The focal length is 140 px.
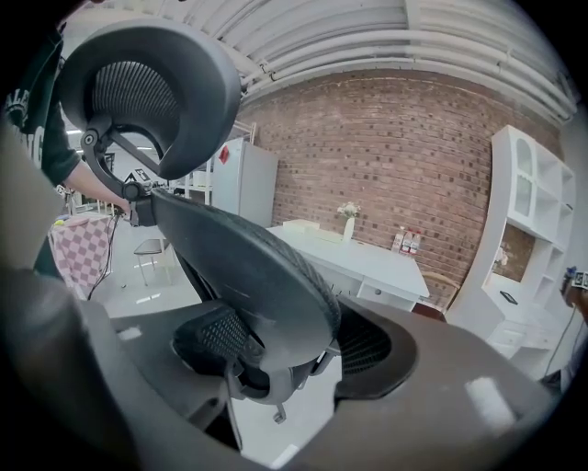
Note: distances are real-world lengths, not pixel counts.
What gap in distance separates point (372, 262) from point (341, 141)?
3.810 ft

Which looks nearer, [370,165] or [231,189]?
[370,165]

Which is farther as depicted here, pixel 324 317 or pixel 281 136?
pixel 281 136

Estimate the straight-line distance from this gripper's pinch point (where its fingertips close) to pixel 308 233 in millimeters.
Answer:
1174

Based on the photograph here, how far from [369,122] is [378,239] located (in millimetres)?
1109

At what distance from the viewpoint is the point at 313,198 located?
1.476 metres

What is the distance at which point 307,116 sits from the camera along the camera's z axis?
4.440 feet

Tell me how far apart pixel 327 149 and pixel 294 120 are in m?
0.623

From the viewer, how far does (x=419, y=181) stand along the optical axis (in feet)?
2.922

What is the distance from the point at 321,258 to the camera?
84.4cm

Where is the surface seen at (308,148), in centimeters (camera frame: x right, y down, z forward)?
(17.2, -89.7, 142.0)

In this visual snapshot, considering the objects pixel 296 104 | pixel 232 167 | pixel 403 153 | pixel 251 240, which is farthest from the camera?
pixel 296 104

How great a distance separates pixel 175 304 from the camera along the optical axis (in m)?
1.046

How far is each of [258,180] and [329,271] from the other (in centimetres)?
122.3

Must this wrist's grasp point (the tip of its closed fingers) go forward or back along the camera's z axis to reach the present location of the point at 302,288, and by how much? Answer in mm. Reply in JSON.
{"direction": "back", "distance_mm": 50}

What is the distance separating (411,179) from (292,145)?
4.283ft

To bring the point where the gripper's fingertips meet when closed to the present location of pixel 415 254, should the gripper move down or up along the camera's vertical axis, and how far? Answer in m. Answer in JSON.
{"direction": "down", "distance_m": 0.165}

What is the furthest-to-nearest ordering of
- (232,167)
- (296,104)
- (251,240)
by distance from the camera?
(296,104) > (232,167) > (251,240)

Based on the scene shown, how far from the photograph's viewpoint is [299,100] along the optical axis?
1.363 m

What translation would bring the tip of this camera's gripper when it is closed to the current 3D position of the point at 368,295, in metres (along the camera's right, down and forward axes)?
(0.469, 0.353, 0.628)

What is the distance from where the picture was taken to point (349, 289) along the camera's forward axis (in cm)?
126.6

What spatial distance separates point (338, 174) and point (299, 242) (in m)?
0.794

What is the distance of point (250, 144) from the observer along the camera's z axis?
1.196m

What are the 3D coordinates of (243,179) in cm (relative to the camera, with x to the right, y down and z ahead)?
(-47.6, -47.7, 126.9)

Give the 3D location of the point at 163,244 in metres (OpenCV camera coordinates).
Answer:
(-1.417, 0.169, 1.198)

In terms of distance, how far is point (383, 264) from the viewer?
32.60 inches

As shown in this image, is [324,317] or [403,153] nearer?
[324,317]
